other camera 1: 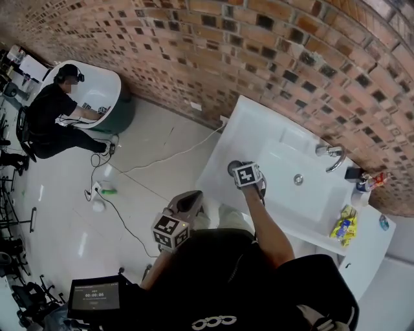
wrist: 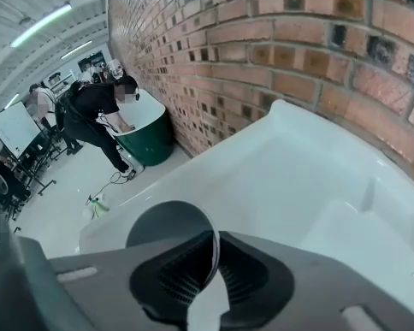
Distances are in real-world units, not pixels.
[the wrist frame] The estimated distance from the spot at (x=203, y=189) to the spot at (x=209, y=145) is 65.3 cm.
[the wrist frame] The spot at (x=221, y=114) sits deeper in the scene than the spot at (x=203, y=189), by 34.5 cm.
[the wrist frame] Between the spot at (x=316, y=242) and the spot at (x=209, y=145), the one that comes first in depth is the spot at (x=316, y=242).
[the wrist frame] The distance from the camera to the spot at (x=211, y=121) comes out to 65.1 cm.
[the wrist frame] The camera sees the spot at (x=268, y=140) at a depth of 24.5 cm.
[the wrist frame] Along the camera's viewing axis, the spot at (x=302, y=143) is 21.7 cm out.
